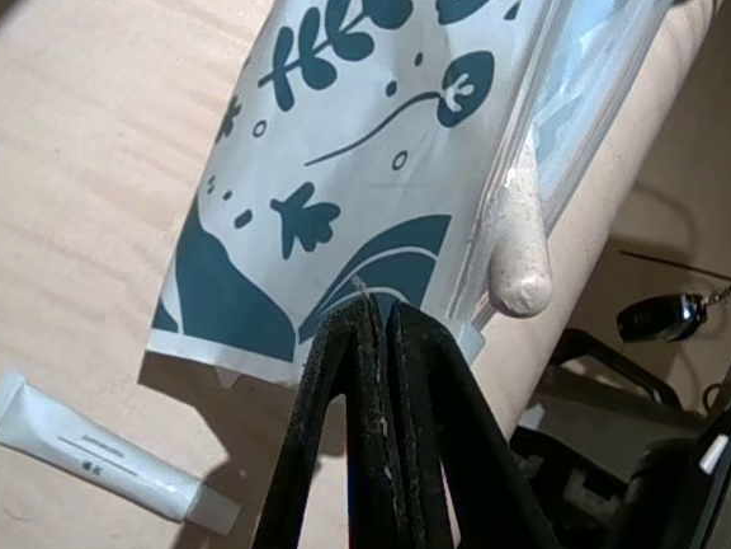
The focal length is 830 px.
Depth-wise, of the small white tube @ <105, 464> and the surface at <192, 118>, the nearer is the small white tube @ <105, 464>.
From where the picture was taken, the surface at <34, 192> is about 0.24 m away.
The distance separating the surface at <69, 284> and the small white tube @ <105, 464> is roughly 0.05 m.
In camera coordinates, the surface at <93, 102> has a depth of 0.25 m.
